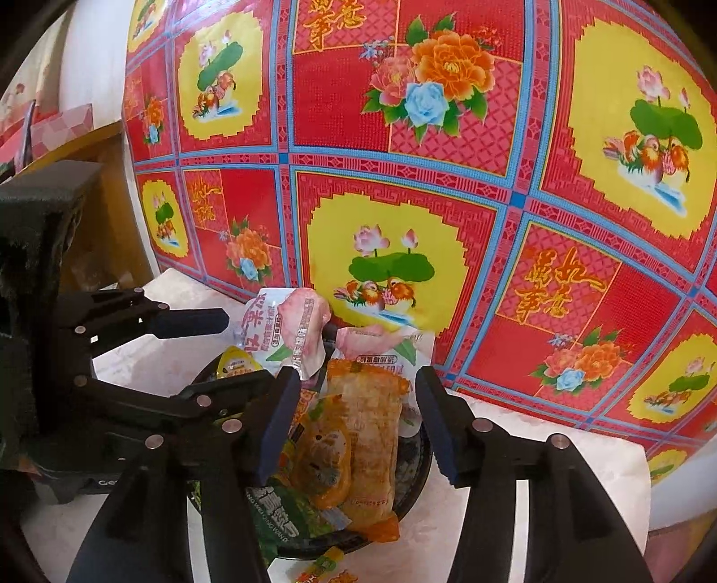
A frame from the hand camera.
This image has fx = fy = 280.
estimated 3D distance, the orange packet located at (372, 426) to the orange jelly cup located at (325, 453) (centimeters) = 2.8
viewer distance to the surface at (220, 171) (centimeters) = 19.3
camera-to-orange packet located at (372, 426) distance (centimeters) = 13.1
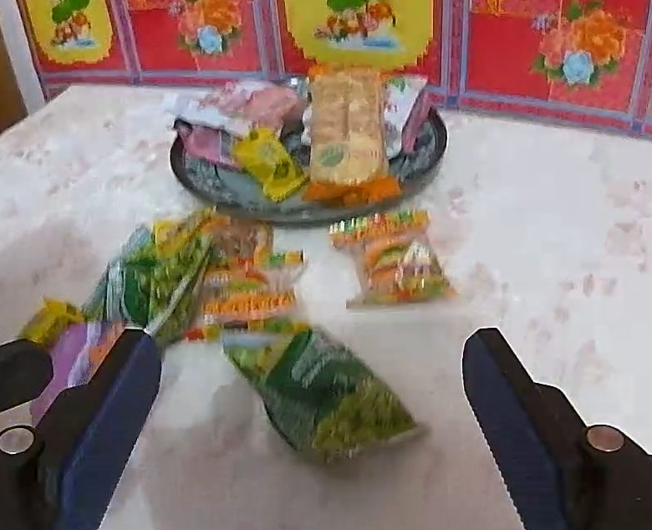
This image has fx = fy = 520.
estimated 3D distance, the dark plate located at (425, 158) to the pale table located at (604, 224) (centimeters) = 11.3
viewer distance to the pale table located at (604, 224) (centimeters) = 25.6
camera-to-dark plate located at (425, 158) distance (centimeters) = 29.6
